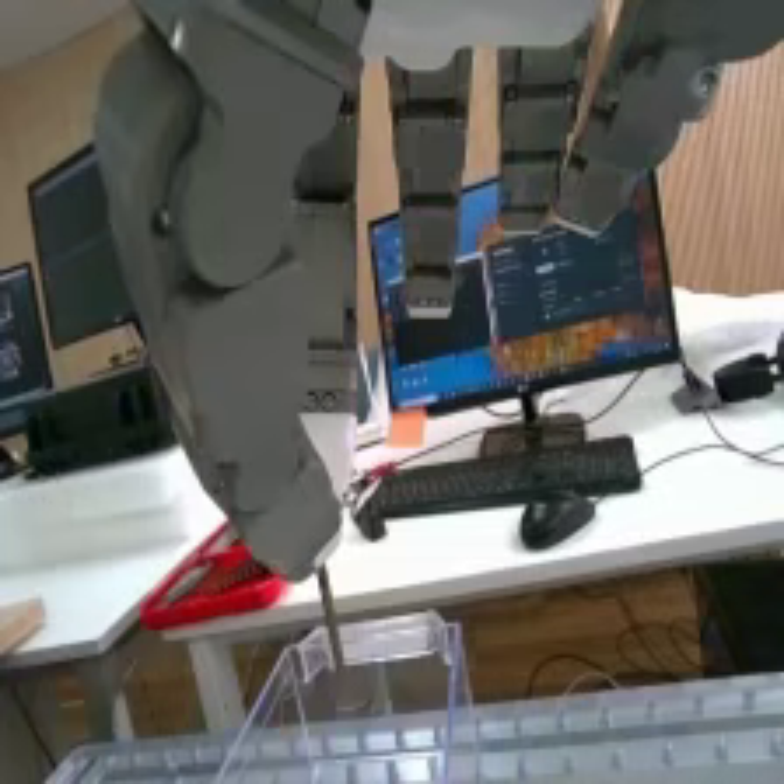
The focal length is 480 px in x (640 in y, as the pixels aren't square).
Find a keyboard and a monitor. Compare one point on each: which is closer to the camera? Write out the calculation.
Keyboard: pixel (607, 467), depth ~ 71.2 cm
Monitor: pixel (558, 306), depth ~ 89.1 cm
Comparison: 71.2 < 89.1
Closer: keyboard
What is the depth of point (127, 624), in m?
0.720
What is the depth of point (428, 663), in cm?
27.4
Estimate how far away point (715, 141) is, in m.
2.099
